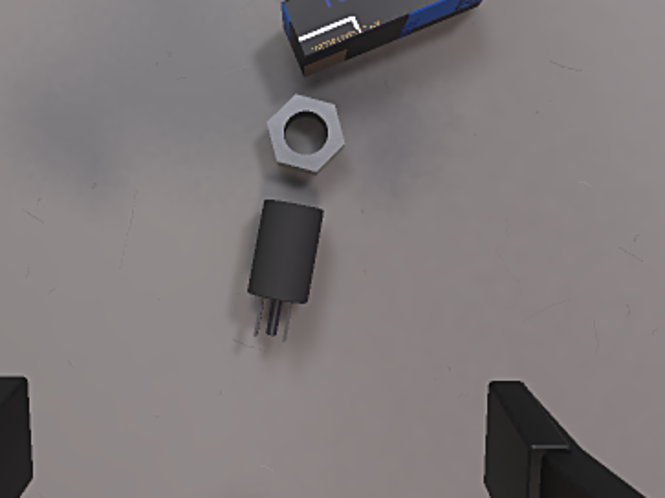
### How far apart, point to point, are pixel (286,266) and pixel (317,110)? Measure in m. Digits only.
0.074

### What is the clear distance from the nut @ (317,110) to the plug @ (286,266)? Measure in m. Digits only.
0.017

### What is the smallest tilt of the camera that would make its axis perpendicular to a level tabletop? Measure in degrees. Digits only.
2

